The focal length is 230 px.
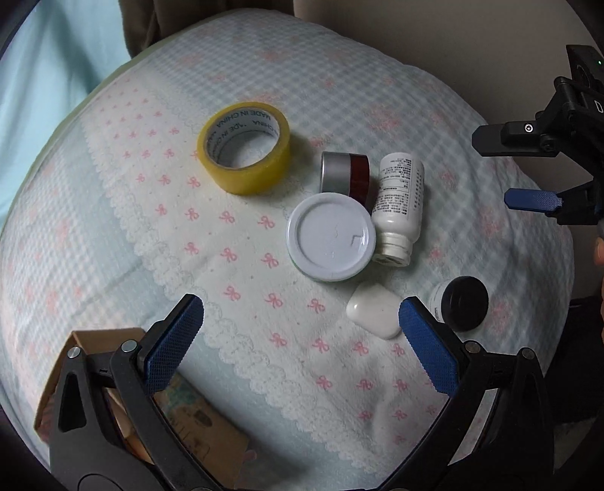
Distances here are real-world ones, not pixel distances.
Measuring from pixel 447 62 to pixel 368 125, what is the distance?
36.6 centimetres

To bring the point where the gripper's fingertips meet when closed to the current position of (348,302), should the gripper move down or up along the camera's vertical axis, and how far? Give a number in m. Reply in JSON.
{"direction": "down", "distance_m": 0.026}

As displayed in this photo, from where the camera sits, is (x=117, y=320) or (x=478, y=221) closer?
(x=117, y=320)

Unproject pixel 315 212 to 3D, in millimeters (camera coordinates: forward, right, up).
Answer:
(171, 10, 15)

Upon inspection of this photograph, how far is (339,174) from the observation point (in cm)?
18.5

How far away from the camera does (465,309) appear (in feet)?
0.51

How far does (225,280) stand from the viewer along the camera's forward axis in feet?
0.67

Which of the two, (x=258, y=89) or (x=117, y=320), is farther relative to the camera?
(x=258, y=89)

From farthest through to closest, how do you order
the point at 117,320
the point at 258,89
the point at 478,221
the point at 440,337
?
the point at 258,89 → the point at 478,221 → the point at 117,320 → the point at 440,337

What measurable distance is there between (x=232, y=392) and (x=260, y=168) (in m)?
0.21

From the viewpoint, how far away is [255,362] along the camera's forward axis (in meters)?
0.18

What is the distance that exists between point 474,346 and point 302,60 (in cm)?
38.6

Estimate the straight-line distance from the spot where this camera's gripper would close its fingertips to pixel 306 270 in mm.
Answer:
31

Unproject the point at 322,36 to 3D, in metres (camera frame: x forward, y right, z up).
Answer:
(0.320, 0.039, 0.370)

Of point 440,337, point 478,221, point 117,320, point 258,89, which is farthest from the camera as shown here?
point 258,89

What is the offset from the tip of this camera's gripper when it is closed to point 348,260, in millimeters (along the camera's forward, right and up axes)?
(34, 33, 15)

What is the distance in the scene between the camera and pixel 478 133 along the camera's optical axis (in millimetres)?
89

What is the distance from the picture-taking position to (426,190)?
0.23 metres

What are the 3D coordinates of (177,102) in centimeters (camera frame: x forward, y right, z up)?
(26.1, -17.9, 18.7)

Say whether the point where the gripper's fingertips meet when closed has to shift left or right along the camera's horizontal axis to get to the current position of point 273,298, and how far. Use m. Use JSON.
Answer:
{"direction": "left", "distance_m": 0.025}

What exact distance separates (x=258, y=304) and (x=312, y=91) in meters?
0.26

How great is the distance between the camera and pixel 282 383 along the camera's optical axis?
17.8 centimetres

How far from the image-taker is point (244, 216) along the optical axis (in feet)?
0.72

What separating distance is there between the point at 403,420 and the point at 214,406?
18.8cm

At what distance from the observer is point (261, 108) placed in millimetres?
211

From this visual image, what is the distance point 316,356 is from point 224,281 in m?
0.11
